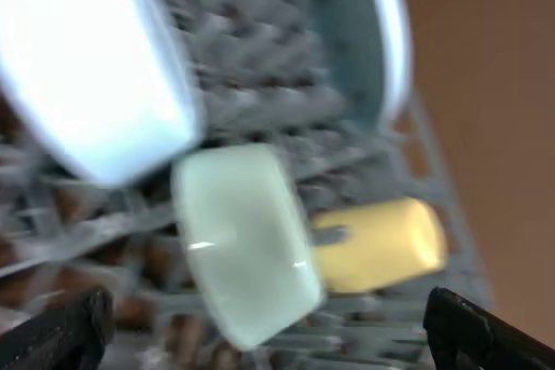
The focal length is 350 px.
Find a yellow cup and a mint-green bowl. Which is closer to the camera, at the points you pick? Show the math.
Yellow cup: pixel (379, 246), depth ≈ 28.1 cm
Mint-green bowl: pixel (245, 241), depth ≈ 16.0 cm
Depths: 16.0 < 28.1
Closer to the camera: mint-green bowl
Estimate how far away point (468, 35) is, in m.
0.49
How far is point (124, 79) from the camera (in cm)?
14.1
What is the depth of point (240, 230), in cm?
16.0
